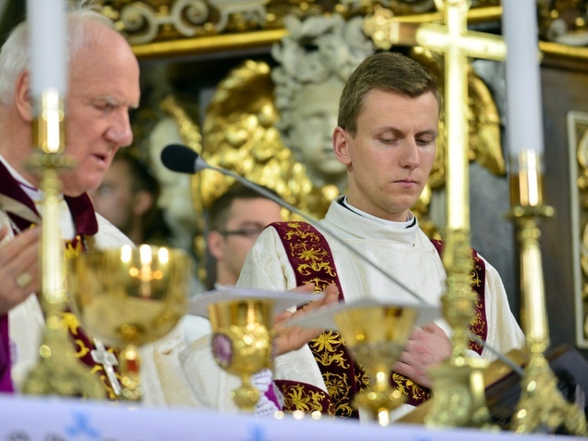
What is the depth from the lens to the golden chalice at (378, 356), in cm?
632.0
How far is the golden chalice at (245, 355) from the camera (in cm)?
641.8
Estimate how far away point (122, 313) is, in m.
5.99
